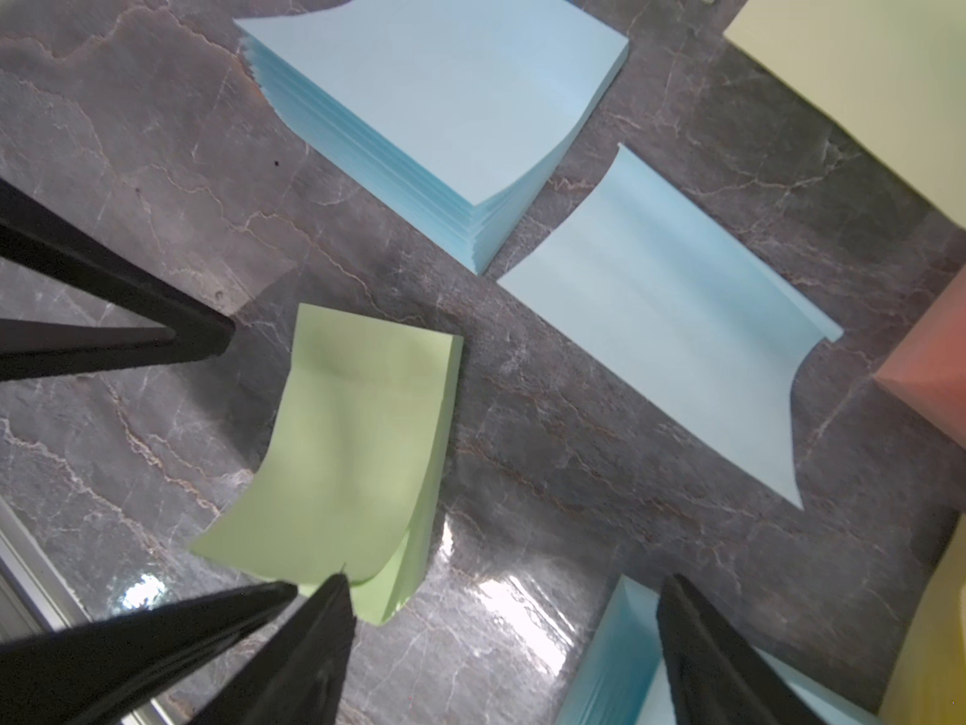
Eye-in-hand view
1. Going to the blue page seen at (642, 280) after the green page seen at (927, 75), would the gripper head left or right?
left
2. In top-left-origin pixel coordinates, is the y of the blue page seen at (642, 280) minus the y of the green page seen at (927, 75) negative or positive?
positive
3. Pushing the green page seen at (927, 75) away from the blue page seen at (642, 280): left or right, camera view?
right
